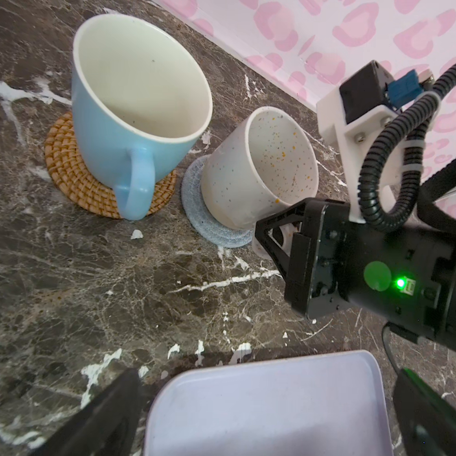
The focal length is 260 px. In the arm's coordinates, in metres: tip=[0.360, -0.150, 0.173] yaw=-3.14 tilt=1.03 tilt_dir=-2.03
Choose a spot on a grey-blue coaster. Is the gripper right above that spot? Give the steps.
Grey-blue coaster: at (198, 216)
Where the gripper would land: (141, 370)
Offset right in the image ≈ 0.030 m
Offset up in the image ≈ 0.134 m
Image right, in the arm's axes = (cos(yaw), sin(yaw)) = (cos(-3.14), sin(-3.14)) = (-1.000, -0.002)
Image up, in the arm's axes = (-sin(yaw), cos(yaw)) = (0.002, -1.000)
Move = offset right × image right + offset up × image up = 0.030 × (-1.000, -0.002) + 0.134 × (0.002, -1.000) = (-0.030, -0.134) m
New position = tip + move = (0.360, -0.150) + (-0.030, -0.134) = (0.330, -0.284) m
Distance to move = √((-0.030)² + (-0.134)²) = 0.137 m
Lined up (within 0.02 m)? 0.137 ≥ 0.02, so no
